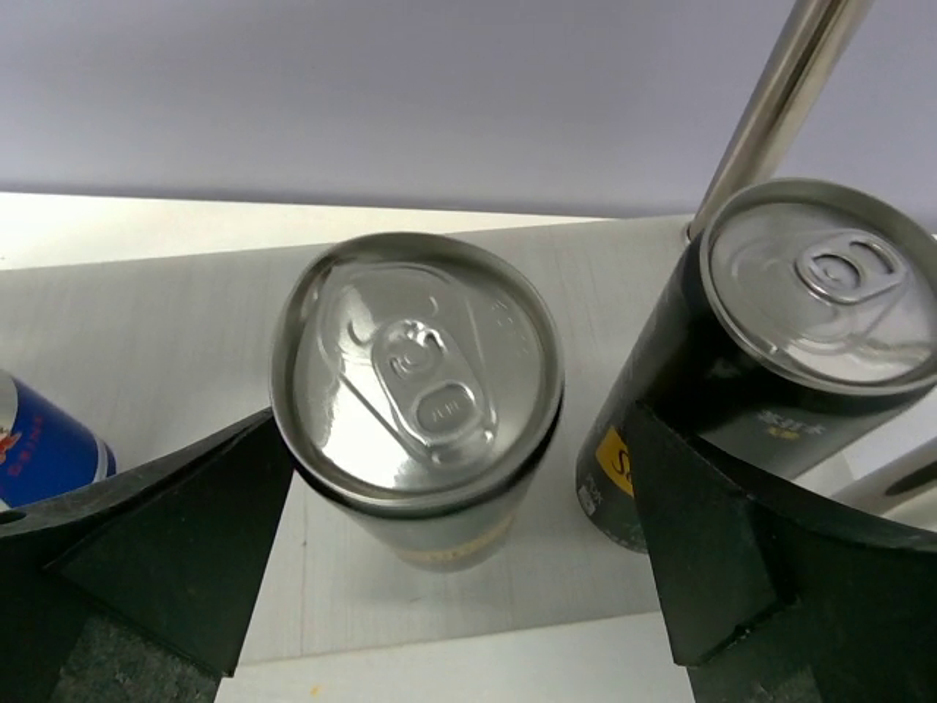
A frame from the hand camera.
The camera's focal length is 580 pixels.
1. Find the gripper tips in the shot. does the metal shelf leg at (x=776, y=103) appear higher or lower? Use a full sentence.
In the shot, the metal shelf leg at (x=776, y=103) appears higher than the gripper tips.
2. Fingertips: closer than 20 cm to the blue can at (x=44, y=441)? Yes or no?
Yes.
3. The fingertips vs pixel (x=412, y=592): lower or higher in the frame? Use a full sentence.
The fingertips are higher in the frame.
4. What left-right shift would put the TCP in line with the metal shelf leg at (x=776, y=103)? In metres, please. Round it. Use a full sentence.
The horizontal offset in the image from the tool tip to the metal shelf leg at (x=776, y=103) is 0.13 m right.
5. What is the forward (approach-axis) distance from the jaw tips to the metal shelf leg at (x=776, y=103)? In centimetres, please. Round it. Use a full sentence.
The remaining forward travel before the fingers are even with the metal shelf leg at (x=776, y=103) is 15 cm.
